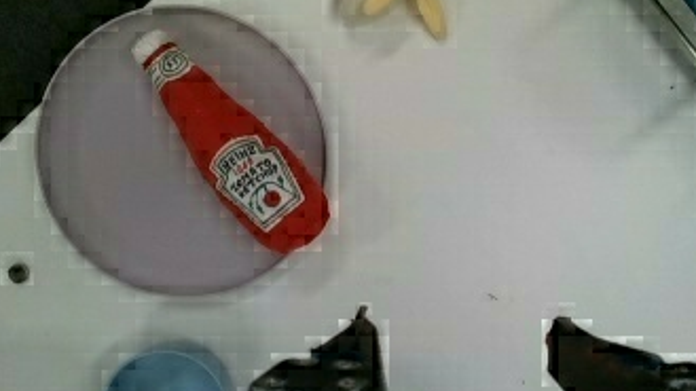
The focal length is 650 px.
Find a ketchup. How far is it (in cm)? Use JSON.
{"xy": [235, 157], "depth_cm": 49.6}
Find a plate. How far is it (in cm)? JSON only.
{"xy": [94, 193], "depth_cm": 52.5}
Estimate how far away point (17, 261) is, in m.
0.54
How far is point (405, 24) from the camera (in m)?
0.55
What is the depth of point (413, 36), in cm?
55.0
